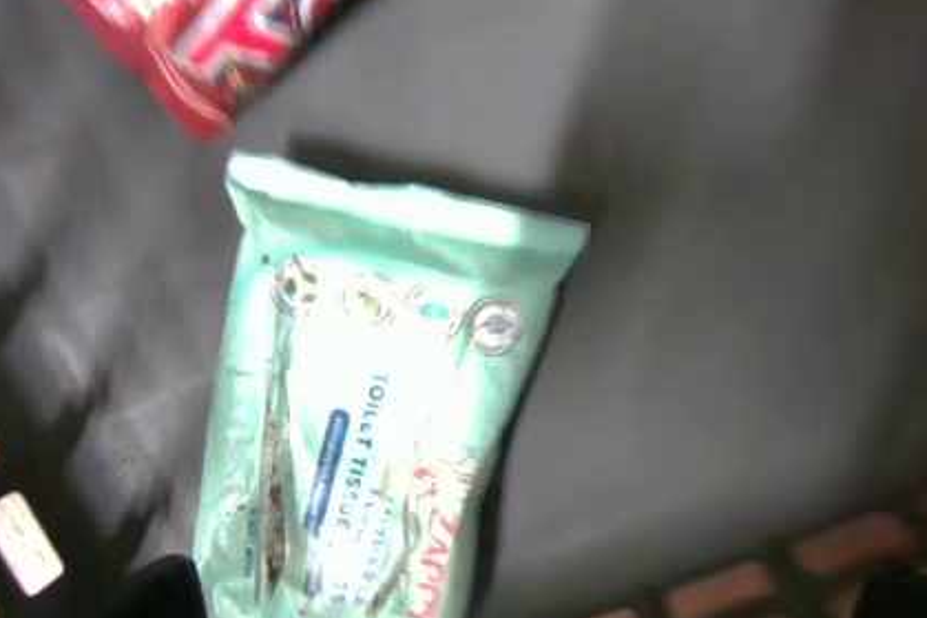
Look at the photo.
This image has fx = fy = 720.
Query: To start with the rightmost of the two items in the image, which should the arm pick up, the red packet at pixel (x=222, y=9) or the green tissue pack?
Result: the green tissue pack
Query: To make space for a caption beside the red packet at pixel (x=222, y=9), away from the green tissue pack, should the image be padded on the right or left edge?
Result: left
